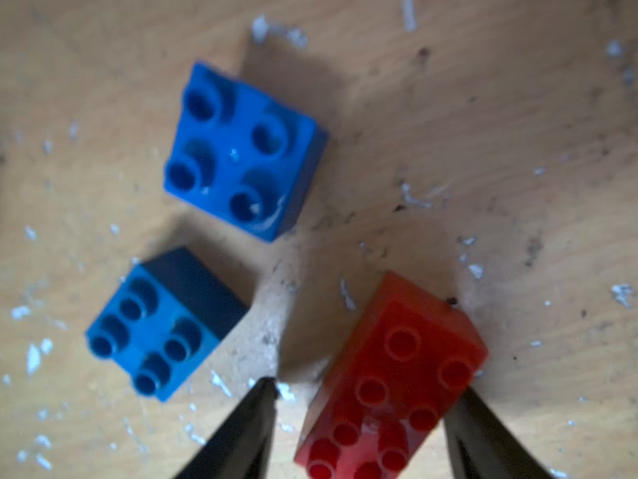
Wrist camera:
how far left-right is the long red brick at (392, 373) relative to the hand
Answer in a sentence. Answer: Seen from the wrist camera, the long red brick at (392, 373) is offset from the fingertips by 1.1 cm to the right.
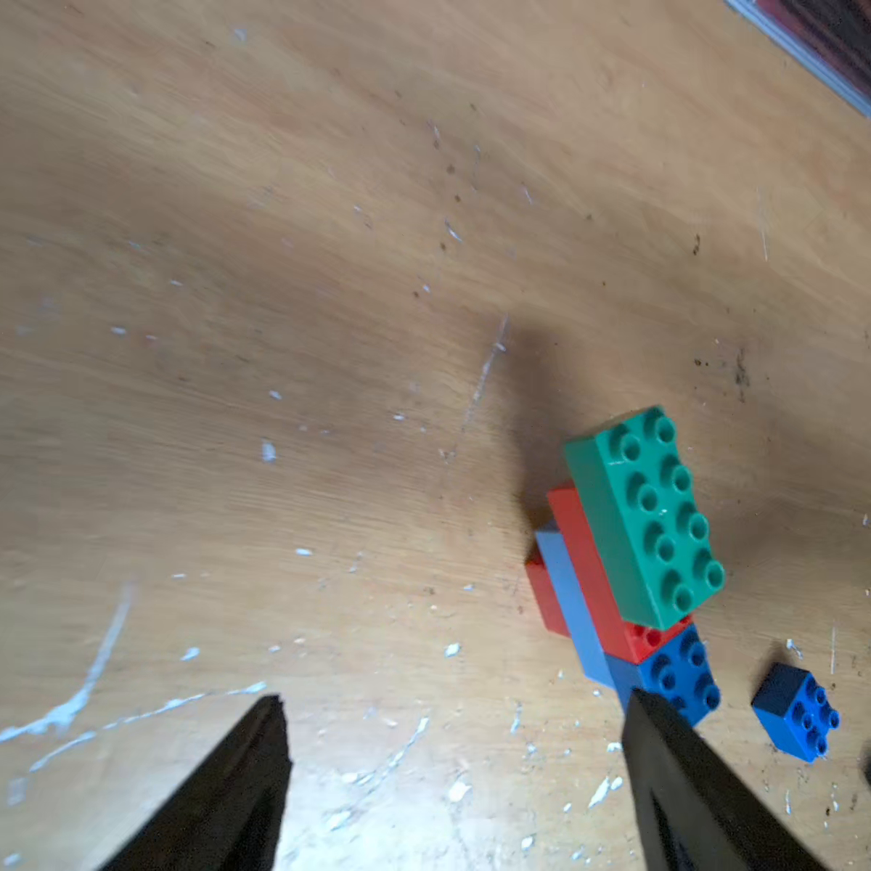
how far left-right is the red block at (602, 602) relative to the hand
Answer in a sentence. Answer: Seen from the wrist camera, the red block at (602, 602) is offset from the fingertips by 5.7 cm to the right.
